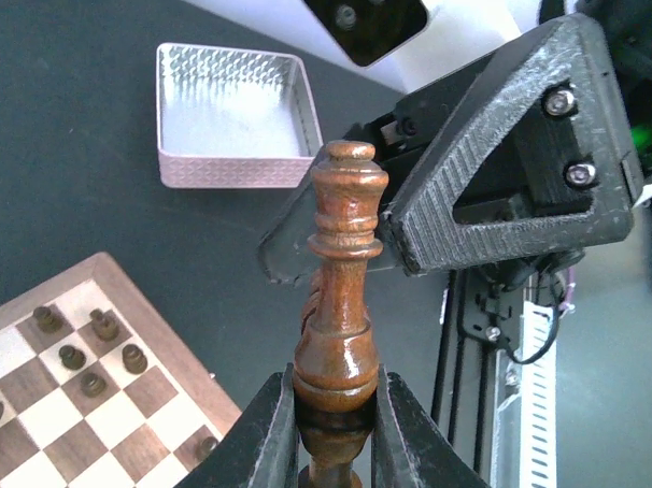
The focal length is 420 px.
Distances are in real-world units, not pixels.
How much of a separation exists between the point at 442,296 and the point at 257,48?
432 mm

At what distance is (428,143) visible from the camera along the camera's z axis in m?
0.17

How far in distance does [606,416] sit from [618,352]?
0.290ft

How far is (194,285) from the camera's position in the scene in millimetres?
403

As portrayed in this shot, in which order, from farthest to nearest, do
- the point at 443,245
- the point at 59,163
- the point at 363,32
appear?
the point at 59,163 > the point at 363,32 > the point at 443,245

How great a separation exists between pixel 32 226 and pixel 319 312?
412 mm

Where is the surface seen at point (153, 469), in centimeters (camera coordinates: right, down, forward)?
(-12.4, 16.1, 30.0)

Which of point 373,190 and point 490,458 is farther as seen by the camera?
point 490,458

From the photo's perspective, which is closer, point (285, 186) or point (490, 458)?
point (490, 458)

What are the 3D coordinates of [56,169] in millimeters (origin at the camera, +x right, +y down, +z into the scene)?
(-272, -75, 428)

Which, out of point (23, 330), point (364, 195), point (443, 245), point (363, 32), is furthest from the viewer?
point (23, 330)

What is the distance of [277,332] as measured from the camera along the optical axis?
1.314 ft

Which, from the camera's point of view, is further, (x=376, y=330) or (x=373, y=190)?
(x=376, y=330)

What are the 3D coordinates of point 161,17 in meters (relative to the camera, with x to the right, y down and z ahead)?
(-0.228, -0.315, 0.590)

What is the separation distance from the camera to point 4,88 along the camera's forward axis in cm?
46.2

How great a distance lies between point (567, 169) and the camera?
0.400ft

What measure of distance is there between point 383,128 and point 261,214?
0.29 metres

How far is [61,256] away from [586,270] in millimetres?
610

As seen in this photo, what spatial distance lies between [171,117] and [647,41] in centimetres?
46.3

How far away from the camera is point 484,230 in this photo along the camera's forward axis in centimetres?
10.6

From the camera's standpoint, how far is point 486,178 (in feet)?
0.51

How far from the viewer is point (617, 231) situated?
122 mm

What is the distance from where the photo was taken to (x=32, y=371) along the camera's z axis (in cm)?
31.2
